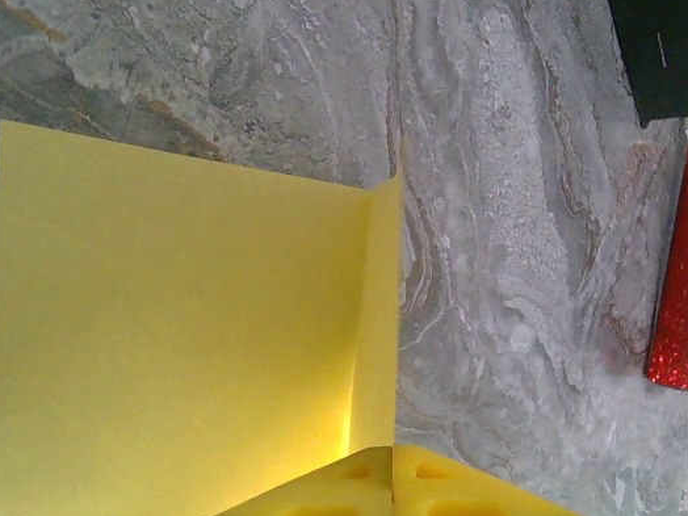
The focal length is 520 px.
In this picture, how far from the camera is point (352, 260)?
The depth is 15.4 cm.
Check which of point (469, 406) and point (268, 105) is farther from the camera.
Point (469, 406) is more distant.
Could you figure out which of point (330, 419) and point (490, 508) is farther away?
Probably point (330, 419).
Is point (659, 499) nearer than 20 cm to the camera or not?
Nope
What's the camera's distance to point (680, 436)?
49.5 cm from the camera.
